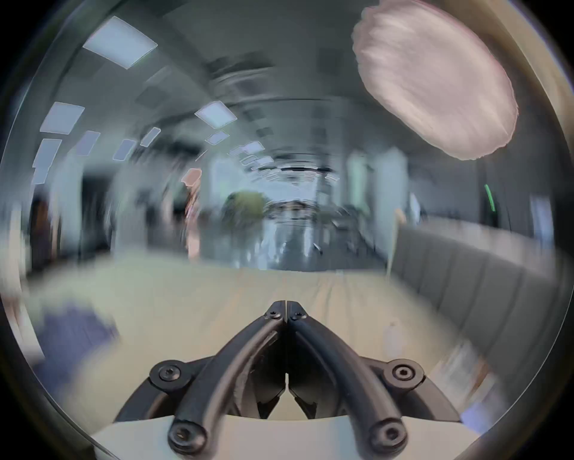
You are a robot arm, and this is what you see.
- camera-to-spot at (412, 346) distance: 34.3 cm
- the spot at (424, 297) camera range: 56.0 cm
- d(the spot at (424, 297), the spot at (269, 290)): 69.6 cm
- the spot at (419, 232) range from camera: 68.4 cm
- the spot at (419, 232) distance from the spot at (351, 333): 61.0 cm
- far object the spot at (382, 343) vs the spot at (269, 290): the spot at (269, 290)
